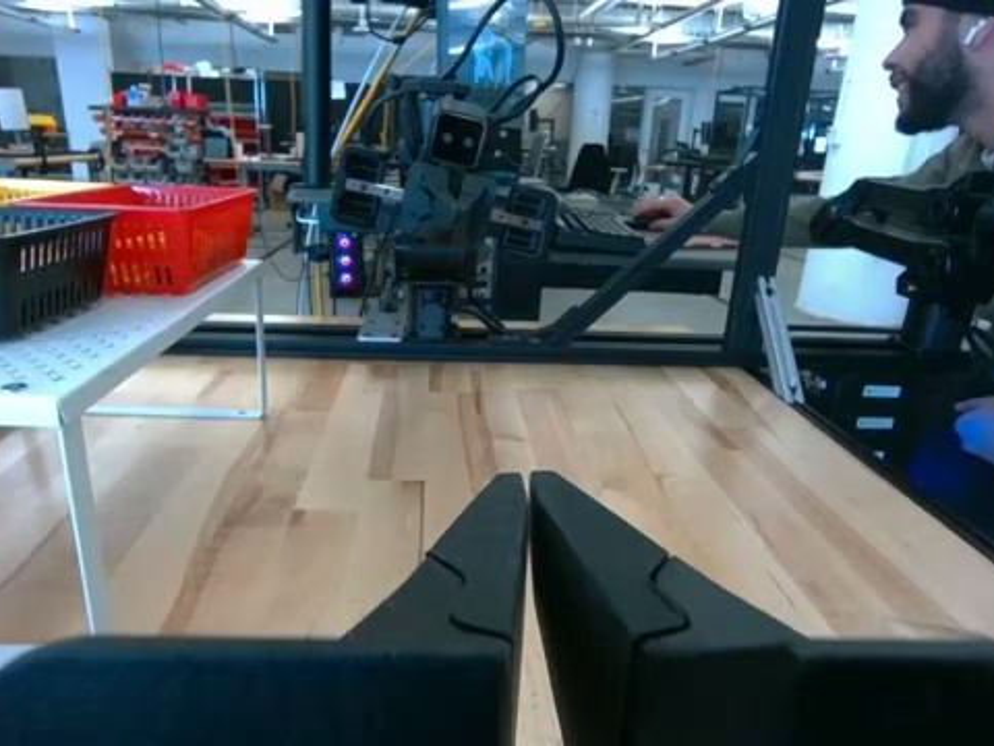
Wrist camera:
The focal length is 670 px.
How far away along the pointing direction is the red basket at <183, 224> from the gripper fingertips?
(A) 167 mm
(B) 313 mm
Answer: B
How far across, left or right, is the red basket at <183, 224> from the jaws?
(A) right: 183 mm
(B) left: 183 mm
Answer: B
